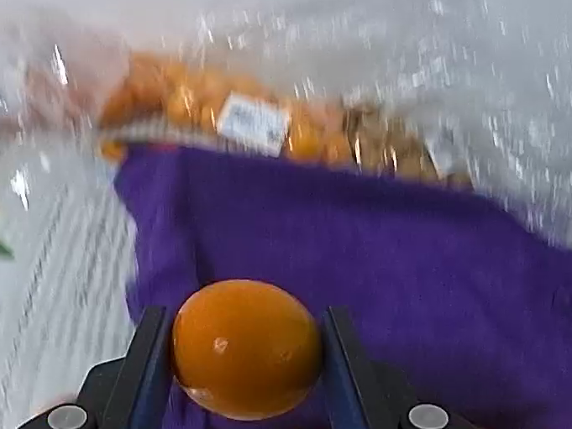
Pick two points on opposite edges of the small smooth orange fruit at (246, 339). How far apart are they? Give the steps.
Real size ≈ 3.0 cm
Edges: (246, 280), (246, 419)
Size in the image = 419 - 280 = 139 px
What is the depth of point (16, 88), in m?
0.347
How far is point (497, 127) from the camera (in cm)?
43.7
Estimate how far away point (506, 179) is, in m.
0.419
